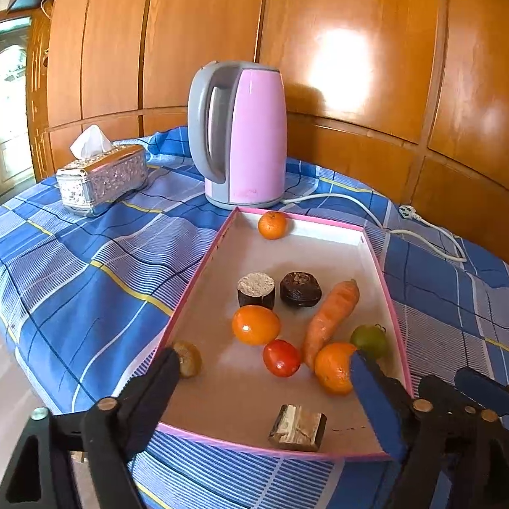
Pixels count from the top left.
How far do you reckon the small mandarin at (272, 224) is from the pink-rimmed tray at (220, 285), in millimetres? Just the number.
113
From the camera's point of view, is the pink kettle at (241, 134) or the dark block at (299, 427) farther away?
pink kettle
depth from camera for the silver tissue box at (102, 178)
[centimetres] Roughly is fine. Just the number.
36
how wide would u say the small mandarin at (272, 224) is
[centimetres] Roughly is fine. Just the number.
4
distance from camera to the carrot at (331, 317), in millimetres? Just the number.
214
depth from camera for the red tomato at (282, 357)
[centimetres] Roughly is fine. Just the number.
18
